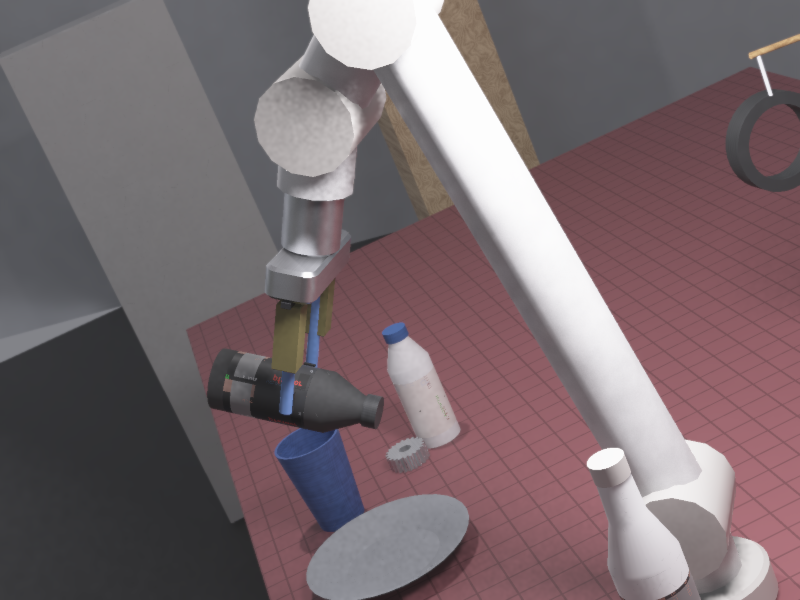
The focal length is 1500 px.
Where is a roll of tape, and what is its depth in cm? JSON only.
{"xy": [742, 137], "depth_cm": 148.0}
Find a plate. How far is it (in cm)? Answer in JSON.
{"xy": [387, 547], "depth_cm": 165.1}
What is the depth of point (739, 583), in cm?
129.0
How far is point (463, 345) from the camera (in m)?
2.094
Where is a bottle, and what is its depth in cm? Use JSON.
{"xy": [638, 537], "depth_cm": 116.7}
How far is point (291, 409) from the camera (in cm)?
132.6
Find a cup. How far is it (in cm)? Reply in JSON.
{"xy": [321, 476], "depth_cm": 170.6}
